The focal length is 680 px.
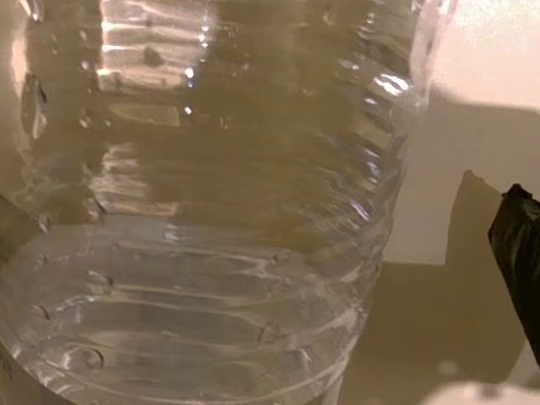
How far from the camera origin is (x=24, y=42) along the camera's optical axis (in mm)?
110

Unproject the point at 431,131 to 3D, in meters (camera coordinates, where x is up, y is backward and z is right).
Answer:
(0.015, -0.148, 0.033)

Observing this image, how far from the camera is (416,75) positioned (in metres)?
0.124

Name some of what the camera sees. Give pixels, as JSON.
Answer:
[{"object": "bottle", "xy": [200, 177]}]

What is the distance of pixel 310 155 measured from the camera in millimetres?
117

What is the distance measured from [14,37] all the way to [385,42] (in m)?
0.063

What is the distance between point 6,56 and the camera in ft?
0.370

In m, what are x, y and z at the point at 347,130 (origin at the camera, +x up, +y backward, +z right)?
(0.012, -0.119, 0.013)

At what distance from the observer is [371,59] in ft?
0.389

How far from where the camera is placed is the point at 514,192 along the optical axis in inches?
5.65

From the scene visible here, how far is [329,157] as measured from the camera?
118 millimetres

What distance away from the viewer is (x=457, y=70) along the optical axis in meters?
0.143
